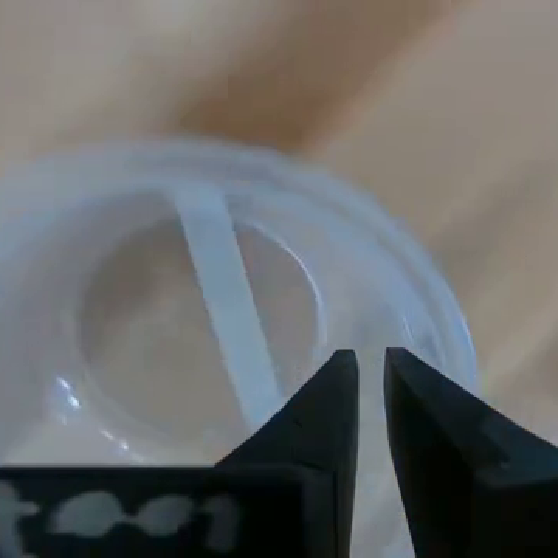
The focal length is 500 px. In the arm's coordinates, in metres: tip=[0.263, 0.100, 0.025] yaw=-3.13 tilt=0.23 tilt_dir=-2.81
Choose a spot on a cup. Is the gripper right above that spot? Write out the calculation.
Cup: at (110, 310)
Spot straight below the gripper: (338, 315)
Offset right in the image ≈ -0.061 m
Offset up in the image ≈ 0.006 m
Image right, in the arm's axes = (cos(yaw), sin(yaw)) = (cos(-3.13), sin(-3.13)) = (-1.000, -0.012)
Image up, in the arm's axes = (-sin(yaw), cos(yaw)) = (0.012, -1.000)
Move = offset right × image right + offset up × image up = -0.061 × (-1.000, -0.012) + 0.006 × (0.012, -1.000) = (0.061, -0.005) m
New position = tip + move = (0.263, 0.100) + (0.061, -0.005) = (0.324, 0.095) m
Distance to move = √(0.061² + (-0.005)²) = 0.061 m
Lined up (within 0.02 m)? 0.061 ≥ 0.02, so no
